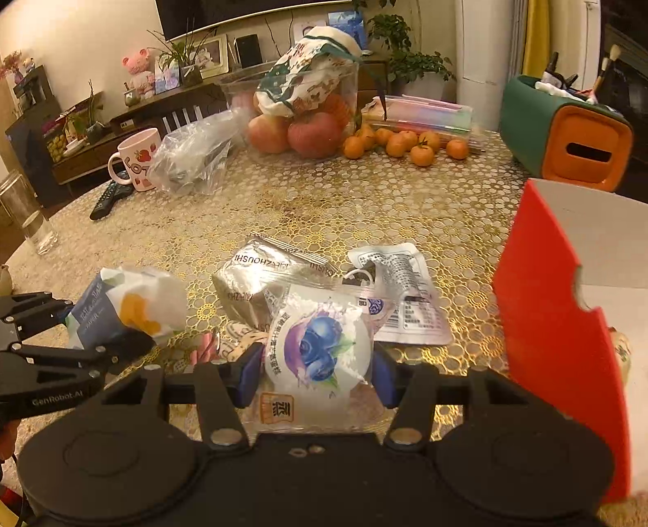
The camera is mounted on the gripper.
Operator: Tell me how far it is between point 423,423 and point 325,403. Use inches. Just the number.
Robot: 2.5
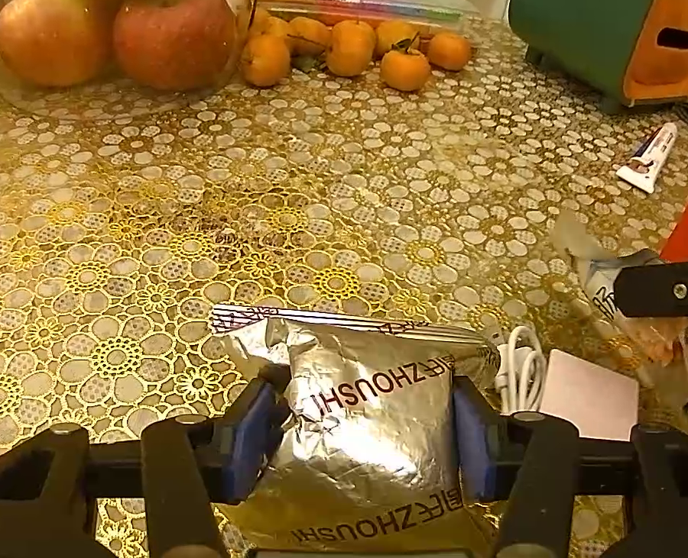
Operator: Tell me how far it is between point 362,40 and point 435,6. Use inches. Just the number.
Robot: 3.7
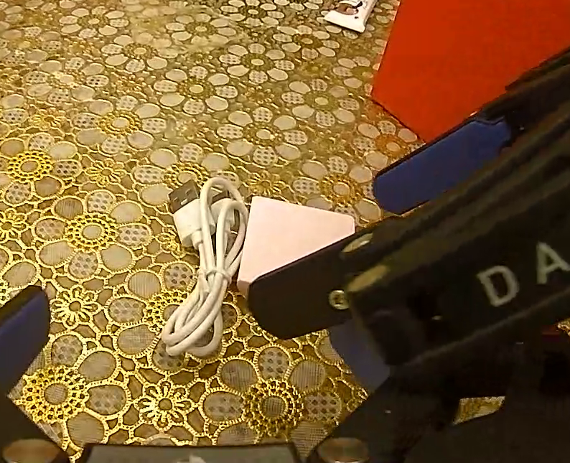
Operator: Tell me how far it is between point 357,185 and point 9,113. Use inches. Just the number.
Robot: 6.6
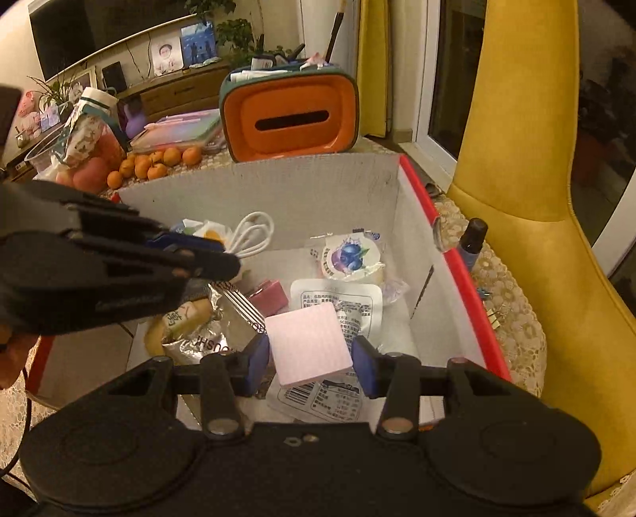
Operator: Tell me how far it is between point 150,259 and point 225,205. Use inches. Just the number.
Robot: 6.4
